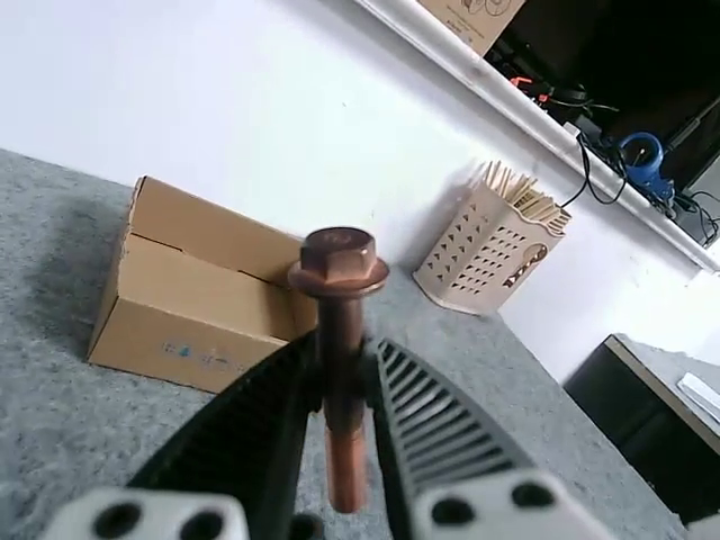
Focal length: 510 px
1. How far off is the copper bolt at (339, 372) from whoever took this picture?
around 112 mm
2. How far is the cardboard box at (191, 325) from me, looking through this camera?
around 277 mm
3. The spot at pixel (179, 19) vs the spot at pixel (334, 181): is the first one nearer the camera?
yes
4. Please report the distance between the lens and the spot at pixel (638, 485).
around 556 mm
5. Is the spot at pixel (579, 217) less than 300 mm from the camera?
no
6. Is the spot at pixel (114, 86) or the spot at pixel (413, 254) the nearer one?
the spot at pixel (114, 86)
